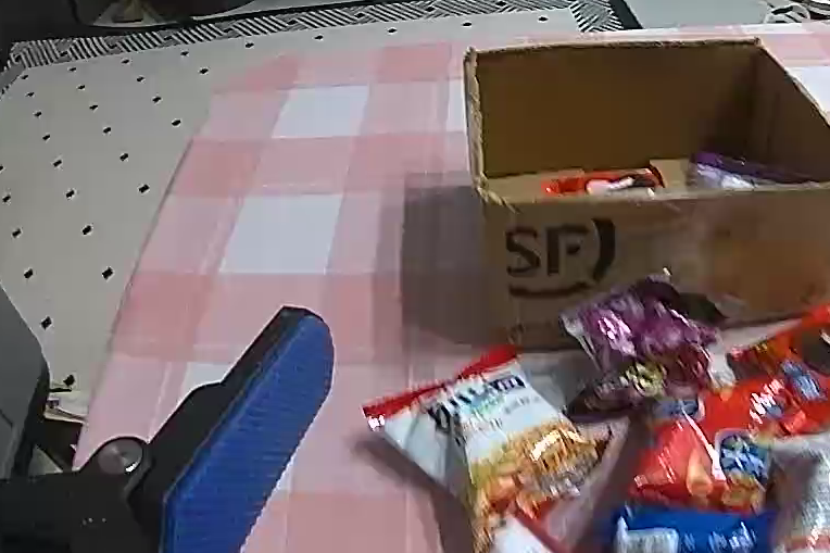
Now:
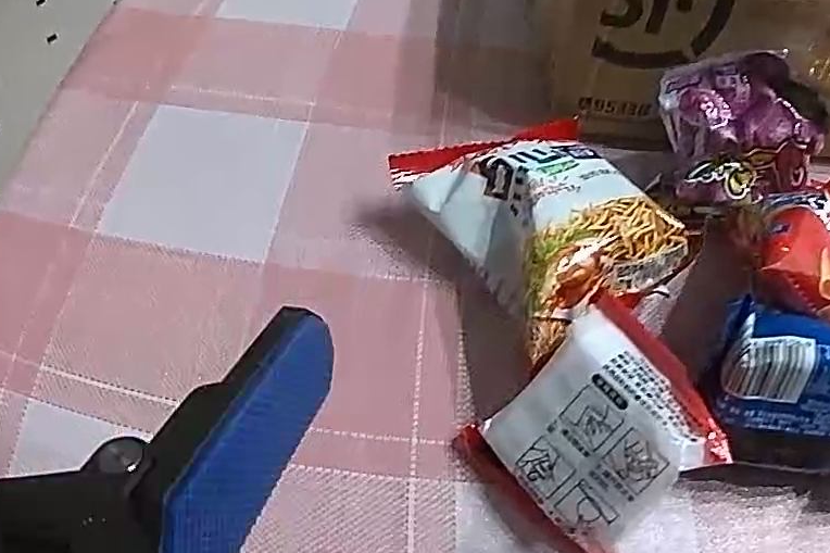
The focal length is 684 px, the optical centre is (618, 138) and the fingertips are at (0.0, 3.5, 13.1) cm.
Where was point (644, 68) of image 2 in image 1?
[556, 299]
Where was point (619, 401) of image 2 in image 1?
out of view
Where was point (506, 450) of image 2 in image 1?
out of view
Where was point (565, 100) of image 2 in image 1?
[501, 328]
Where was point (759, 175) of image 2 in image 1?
[666, 371]
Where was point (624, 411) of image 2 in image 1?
out of view
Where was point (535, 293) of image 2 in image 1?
[474, 509]
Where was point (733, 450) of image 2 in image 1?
out of view
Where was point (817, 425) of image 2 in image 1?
out of view
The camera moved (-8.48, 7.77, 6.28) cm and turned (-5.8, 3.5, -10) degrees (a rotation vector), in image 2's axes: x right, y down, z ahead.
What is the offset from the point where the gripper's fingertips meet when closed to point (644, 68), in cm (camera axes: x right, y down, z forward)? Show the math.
Same point in image 1: (556, 299)
Lens distortion: small
Corrected for the turn = (556, 299) rotated by (5.8, -3.5, 10) degrees = (494, 212)
Shift in x = 494 - 644 = -150 px
Pixels from centre = 494 - 618 = -124 px
Depth = (focal length * move right - pixels from centre * move ahead) / shift = (684 * (-8.48) - (-124) * 6.28) / (-150) = (-5800.32 - (-778.72)) / (-150) = -5021.6 / (-150) = 33.5 cm
Right of the camera = (x - centre x) * depth / focal length = (644 - 618) * 33.5 / 684 = 1.3 cm
Down from the camera = (y - centre y) * depth / focal length = (68 - 138) * 33.5 / 684 = -3.4 cm
Offset = (right, down, depth) - fingertips = (1.3, -3.4, 33.5) - (0.0, 3.5, 13.1) = (1.3, -6.9, 20.4) cm
Between the fingers? no
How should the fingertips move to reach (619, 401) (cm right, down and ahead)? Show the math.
Same point in image 1: out of view, so can't triangulate
Depth ~ 20.0 cm
Right of the camera ~ 0.0 cm
Down from the camera ~ 8.1 cm
Offset = (right, down, depth) - fingertips = (0.0, 8.1, 20.0) - (0.0, 3.5, 13.1) = (0.0, 4.6, 6.9) cm
Between the fingers? no
